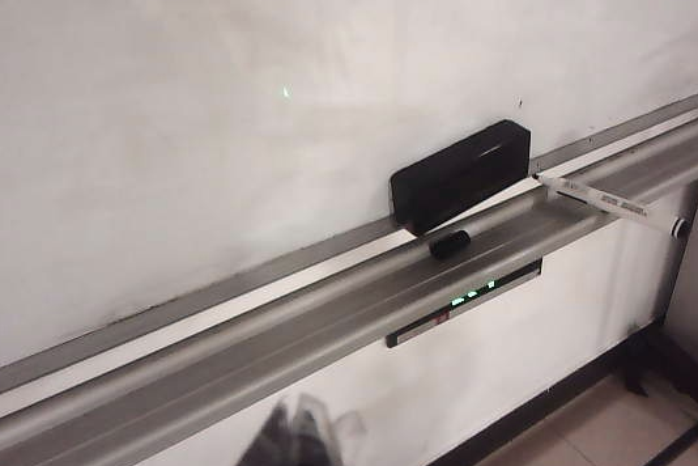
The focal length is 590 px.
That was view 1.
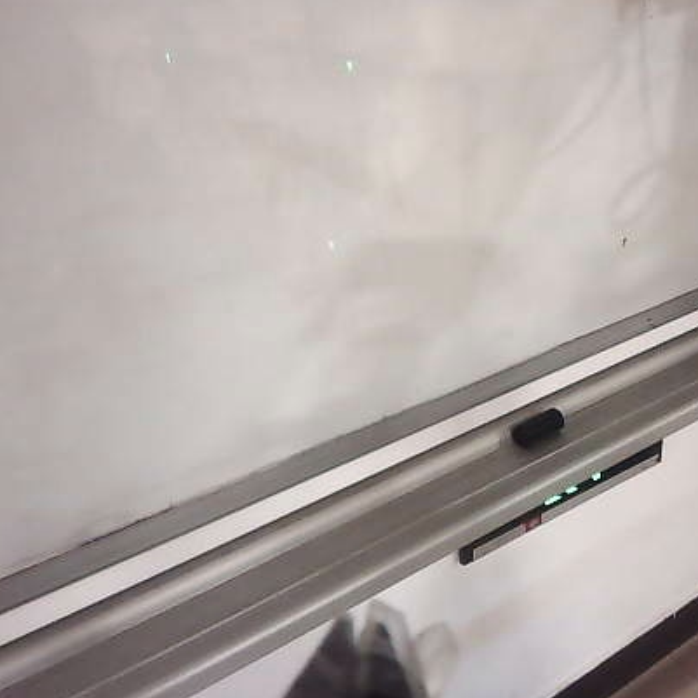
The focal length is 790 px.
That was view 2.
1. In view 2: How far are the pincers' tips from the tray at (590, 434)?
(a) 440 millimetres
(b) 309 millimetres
a
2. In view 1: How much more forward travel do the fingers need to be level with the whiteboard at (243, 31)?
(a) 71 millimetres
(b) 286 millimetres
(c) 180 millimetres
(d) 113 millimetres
b
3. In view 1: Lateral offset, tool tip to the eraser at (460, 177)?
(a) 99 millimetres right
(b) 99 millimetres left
a
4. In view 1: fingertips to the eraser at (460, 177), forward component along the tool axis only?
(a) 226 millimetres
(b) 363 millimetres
b
